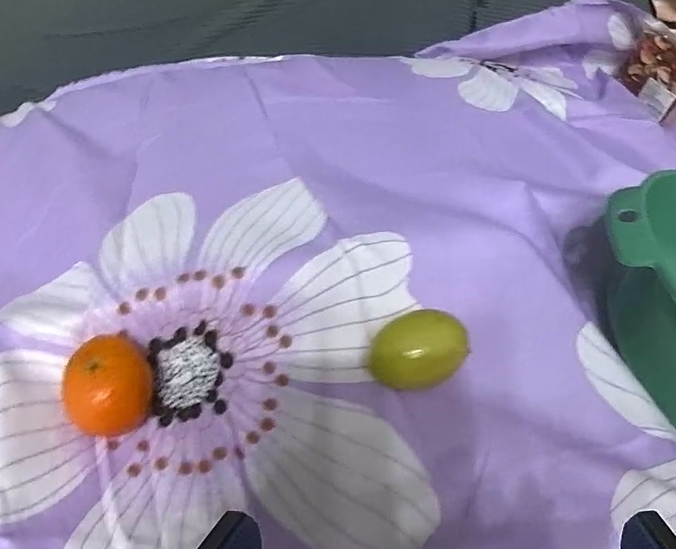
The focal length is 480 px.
How far off is the point at (61, 158) from whoever took this picture?
A. 31.6 centimeters B. 89.9 centimeters C. 53.3 centimeters D. 18.7 centimeters
Answer: A. 31.6 centimeters
Estimate the distance from the camera to the point at (620, 87).
A. 106.1 centimeters B. 11.5 centimeters C. 50.6 centimeters D. 24.1 centimeters
Answer: C. 50.6 centimeters
Range to the point at (253, 514)?
A. 2.1 centimeters B. 4.2 centimeters C. 8.5 centimeters D. 17.1 centimeters
Answer: D. 17.1 centimeters
Which is at a greater distance from the camera, the point at (100, 209) or the point at (332, 313)?
A. the point at (100, 209) B. the point at (332, 313)
Answer: A. the point at (100, 209)
From this vantage point, how far off is the point at (633, 263)?
A. 12.0 centimeters B. 7.7 centimeters C. 29.3 centimeters D. 18.8 centimeters
Answer: D. 18.8 centimeters
How far from the camera would you say the point at (652, 446) is?
A. 172.5 centimeters B. 16.6 centimeters C. 36.2 centimeters D. 79.0 centimeters
Answer: B. 16.6 centimeters
